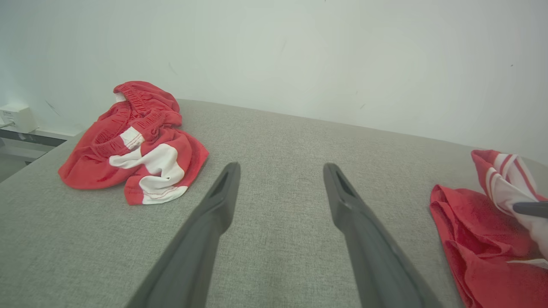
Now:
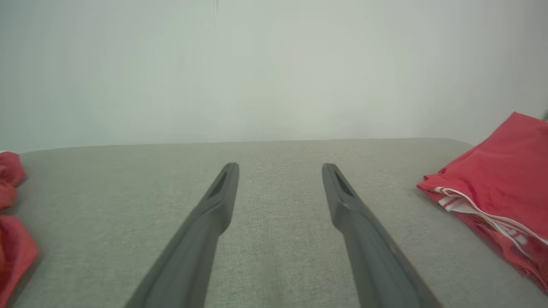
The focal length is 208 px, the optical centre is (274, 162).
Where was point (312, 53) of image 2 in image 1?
[403, 49]
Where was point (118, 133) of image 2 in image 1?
[221, 98]
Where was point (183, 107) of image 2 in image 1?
[276, 84]
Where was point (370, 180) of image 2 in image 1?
[444, 167]
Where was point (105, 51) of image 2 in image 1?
[228, 29]
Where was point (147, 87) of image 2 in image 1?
[252, 63]
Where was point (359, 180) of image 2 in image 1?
[434, 165]
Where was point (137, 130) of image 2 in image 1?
[235, 98]
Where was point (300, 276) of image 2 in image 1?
[381, 211]
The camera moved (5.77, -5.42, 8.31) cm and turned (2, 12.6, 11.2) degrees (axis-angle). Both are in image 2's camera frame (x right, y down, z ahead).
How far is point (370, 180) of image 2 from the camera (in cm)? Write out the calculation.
Match in image 1: (444, 167)
Lens distortion: small
With the camera's turn undone = (444, 167) rotated by (-2, -12.6, -11.2) degrees = (377, 148)
Parallax in y = 148 - 180 = -32 px
Pixels from centre = 148 - 162 = -14 px
Depth = (focal length · move down - pixels from centre · move ahead) / parallax = (208 · (-5.42) - (-14) · 8.31) / (-32) = (-1127.36 - (-116.34)) / (-32) = -1011.02 / (-32) = 31.6 cm
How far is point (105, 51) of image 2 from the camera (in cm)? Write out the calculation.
Match in image 1: (228, 29)
Lens distortion: too large to triangulate
Estimated depth ≈ 42.3 cm
